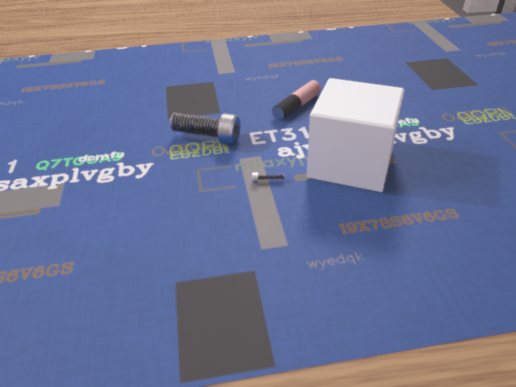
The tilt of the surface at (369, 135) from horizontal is 90°.
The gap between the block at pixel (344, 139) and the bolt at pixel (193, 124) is 4.9 cm.
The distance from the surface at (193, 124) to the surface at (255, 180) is 5.9 cm.
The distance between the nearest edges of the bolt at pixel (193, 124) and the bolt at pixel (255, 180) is 3.0 cm.
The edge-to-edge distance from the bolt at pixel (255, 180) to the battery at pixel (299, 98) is 5.9 cm.
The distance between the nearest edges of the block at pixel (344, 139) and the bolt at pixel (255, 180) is 1.2 cm.
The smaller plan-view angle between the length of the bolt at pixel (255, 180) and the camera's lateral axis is 2°.
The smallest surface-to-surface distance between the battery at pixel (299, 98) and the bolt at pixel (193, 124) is 2.9 cm.
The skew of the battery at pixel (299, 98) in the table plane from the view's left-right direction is 52°.
